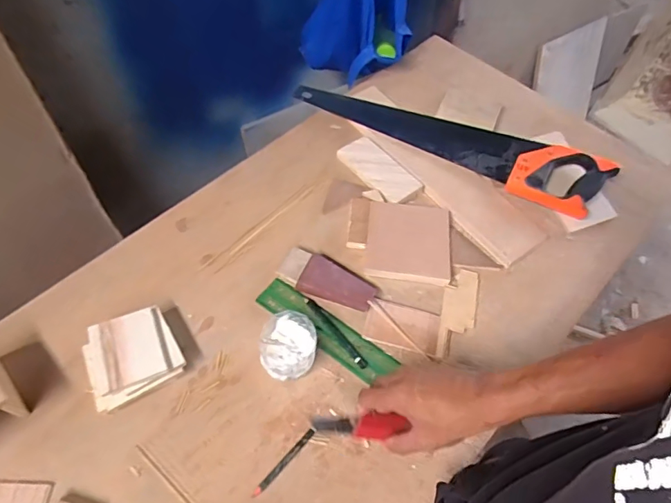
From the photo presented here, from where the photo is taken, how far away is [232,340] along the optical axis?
0.608 metres

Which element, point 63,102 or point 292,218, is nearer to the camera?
point 292,218

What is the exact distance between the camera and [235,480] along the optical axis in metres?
0.521

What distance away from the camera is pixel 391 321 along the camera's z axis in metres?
0.622

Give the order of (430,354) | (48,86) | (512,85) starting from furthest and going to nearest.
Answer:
(512,85) → (48,86) → (430,354)

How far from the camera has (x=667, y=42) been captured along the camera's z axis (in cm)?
186.6

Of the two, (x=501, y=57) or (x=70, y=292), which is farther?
(x=501, y=57)

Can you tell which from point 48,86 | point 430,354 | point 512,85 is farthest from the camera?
point 512,85

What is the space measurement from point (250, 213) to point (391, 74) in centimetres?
39.0

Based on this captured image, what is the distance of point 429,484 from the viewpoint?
53.1 centimetres

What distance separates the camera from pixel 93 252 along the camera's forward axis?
0.899 metres

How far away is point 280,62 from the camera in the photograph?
104.7cm

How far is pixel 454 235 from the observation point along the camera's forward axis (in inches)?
27.83

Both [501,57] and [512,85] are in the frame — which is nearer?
[512,85]

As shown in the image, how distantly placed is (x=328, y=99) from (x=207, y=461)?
596mm

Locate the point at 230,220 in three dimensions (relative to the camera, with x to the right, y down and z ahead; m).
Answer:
(-0.156, -0.047, 0.715)

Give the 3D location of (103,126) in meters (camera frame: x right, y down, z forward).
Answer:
(-0.431, -0.232, 0.893)

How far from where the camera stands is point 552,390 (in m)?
0.429

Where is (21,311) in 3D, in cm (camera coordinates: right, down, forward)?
(-39.0, 7.5, 59.7)

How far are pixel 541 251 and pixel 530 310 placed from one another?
100 mm

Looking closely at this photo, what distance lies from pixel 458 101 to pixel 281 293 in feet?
1.571

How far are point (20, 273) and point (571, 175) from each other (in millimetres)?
935

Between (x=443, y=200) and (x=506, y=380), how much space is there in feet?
1.134
